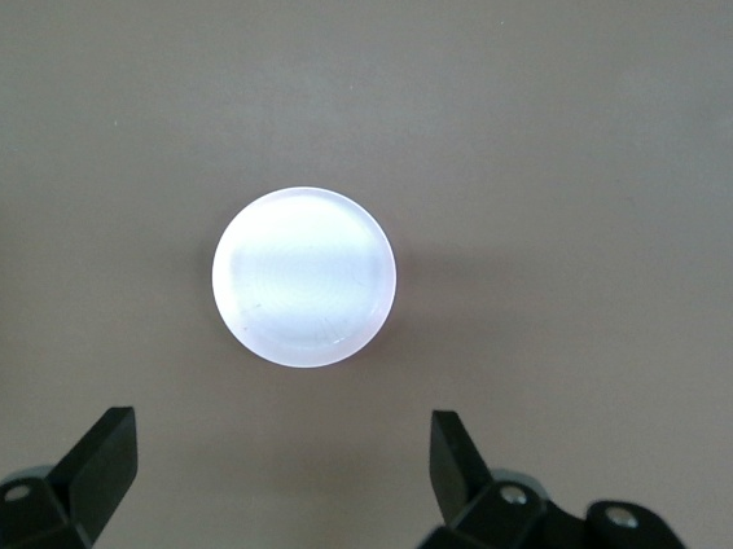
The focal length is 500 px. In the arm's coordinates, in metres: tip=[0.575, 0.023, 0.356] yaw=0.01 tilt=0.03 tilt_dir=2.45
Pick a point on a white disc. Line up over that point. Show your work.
White disc: pixel (302, 267)
Where the gripper would land: (316, 265)
Error right in the image ≈ -0.014 m
Error up in the image ≈ -0.002 m
Image right, in the arm's axes = (cos(yaw), sin(yaw)) = (cos(0.01), sin(0.01)) = (1.000, 0.010)
Image up, in the arm's axes = (-sin(yaw), cos(yaw)) = (-0.010, 1.000)
Move = error right × image right + error up × image up = -0.014 × (1.000, 0.010) + (-0.002) × (-0.010, 1.000) = (-0.014, -0.002) m
Goal = tip + move = (0.575, 0.023) + (-0.014, -0.002) = (0.561, 0.021) m
Distance to move = √((-0.014)² + (-0.002)²) = 0.014 m
Lined up before moving (within 0.02 m)? 0.014 < 0.02, so yes
